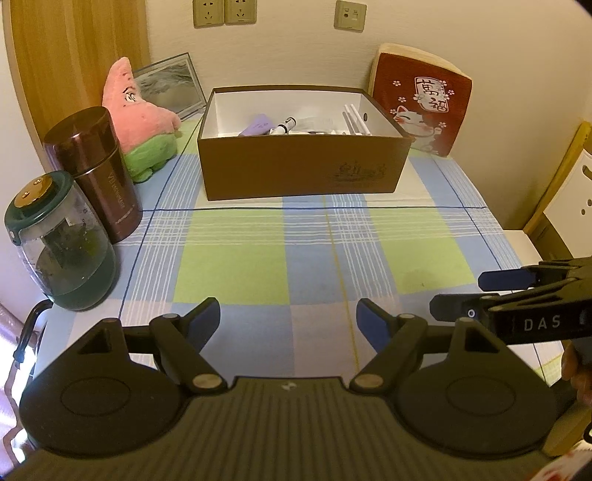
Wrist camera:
What distance is pixel (271,108) from the camera at? Use inches. roughly 22.3 inches
Estimate the camera's range to pixel (429,74). Use inches. roughly 18.4 inches
What distance separates pixel (253,61) from pixel (271,108)? Use inches. roughly 8.7 inches
